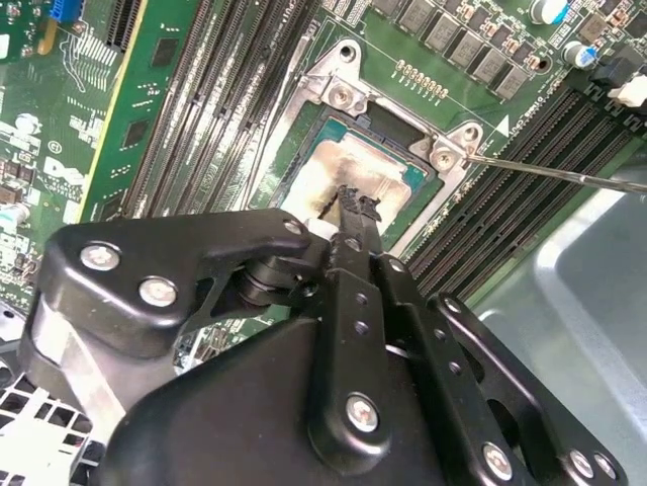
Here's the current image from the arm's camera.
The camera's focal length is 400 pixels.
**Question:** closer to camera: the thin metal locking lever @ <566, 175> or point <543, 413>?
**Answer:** point <543, 413>

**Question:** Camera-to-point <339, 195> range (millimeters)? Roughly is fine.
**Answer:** 157 mm

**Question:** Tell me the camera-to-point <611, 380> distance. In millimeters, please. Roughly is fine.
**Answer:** 133 mm

